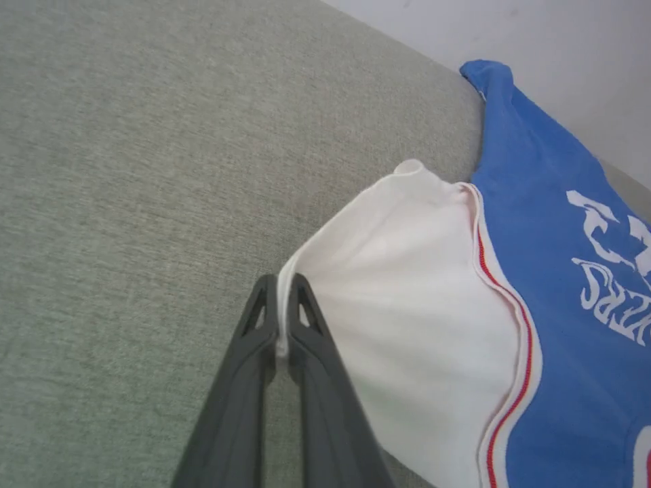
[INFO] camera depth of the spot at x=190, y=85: 173 mm
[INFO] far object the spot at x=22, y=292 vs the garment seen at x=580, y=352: the garment seen at x=580, y=352
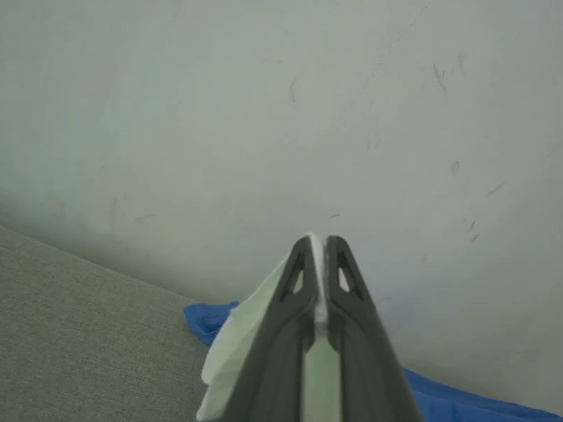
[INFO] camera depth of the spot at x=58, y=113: 390 mm
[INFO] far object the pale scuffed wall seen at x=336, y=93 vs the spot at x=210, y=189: the spot at x=210, y=189
